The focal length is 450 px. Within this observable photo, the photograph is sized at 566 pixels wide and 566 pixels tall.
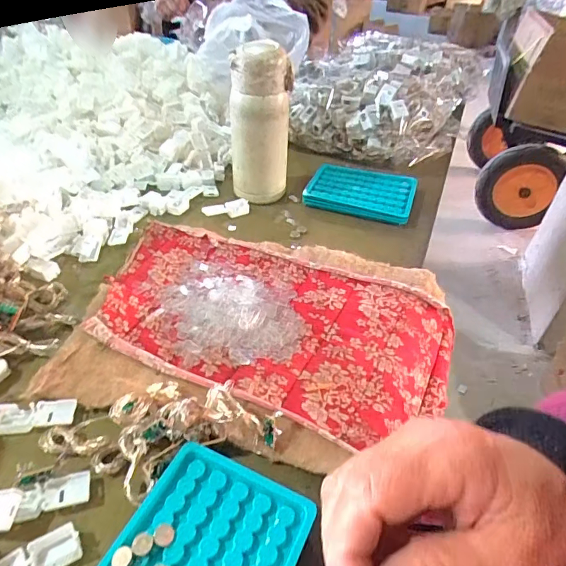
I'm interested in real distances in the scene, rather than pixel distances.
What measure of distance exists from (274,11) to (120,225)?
432 mm

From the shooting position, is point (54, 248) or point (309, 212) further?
point (309, 212)

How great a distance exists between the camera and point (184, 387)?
34.7 cm

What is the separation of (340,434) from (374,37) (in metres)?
0.742

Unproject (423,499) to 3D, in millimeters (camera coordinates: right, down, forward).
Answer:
(56, 87, 179)

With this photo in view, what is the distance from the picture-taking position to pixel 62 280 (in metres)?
0.450

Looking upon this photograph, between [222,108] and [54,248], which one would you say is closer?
[54,248]

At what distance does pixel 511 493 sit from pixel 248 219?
1.383 ft

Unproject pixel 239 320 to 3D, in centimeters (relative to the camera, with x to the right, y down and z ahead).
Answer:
(-3.9, 3.3, 39.4)

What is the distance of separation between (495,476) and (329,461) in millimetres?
140

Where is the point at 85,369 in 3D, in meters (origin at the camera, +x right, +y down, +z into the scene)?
(-0.156, 0.069, 0.355)

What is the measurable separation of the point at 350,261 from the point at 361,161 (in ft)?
0.812

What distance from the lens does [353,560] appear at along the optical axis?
174mm

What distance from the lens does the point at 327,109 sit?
0.639 meters

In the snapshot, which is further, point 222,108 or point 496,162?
point 496,162

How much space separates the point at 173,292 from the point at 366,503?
0.967 ft

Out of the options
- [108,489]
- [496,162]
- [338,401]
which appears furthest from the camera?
[496,162]

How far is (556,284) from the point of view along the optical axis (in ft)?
4.124

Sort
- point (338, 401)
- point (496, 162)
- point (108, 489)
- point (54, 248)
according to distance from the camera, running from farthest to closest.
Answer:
point (496, 162), point (54, 248), point (338, 401), point (108, 489)

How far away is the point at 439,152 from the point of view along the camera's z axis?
25.39 inches

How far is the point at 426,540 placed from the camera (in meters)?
0.186

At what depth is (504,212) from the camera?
5.719 ft

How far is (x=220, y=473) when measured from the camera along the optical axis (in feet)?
0.939
